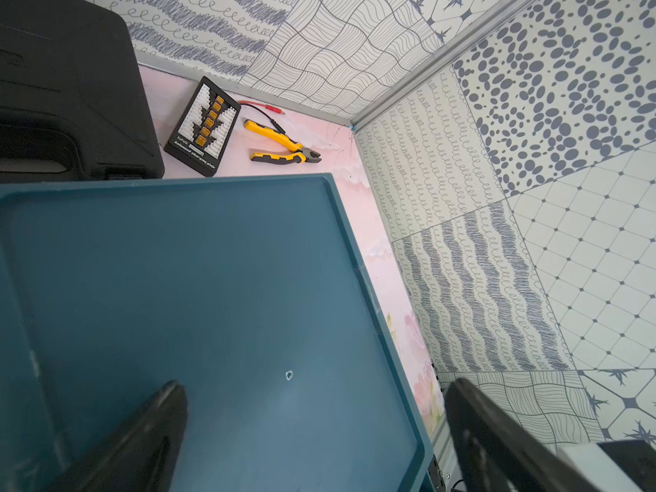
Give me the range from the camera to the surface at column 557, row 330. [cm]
Estimated at 59.7 centimeters.

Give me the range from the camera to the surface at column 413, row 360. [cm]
Estimated at 63.8 centimeters.

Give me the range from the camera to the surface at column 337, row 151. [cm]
Estimated at 66.7 centimeters.

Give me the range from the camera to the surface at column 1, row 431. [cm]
Estimated at 6.7 centimeters.

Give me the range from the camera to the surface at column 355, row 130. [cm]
Estimated at 81.1 centimeters.

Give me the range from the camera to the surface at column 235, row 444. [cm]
Estimated at 10.7 centimeters.

